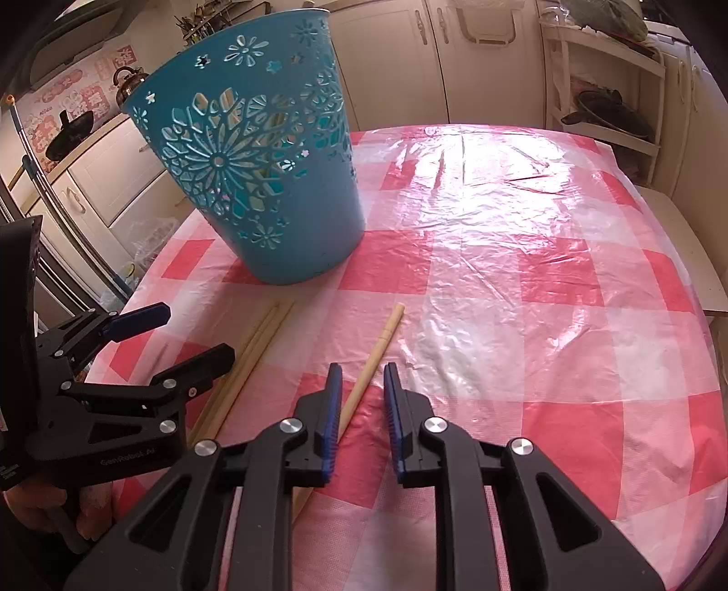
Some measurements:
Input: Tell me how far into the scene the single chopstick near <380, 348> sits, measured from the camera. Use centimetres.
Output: 14.2 centimetres
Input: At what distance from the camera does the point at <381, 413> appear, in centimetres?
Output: 12.1 centimetres
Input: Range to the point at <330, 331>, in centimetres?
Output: 15.6 centimetres
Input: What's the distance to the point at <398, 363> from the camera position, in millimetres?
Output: 135 millimetres
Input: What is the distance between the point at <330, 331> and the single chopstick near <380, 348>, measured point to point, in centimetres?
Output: 3.2 centimetres
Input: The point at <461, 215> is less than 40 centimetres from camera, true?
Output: yes
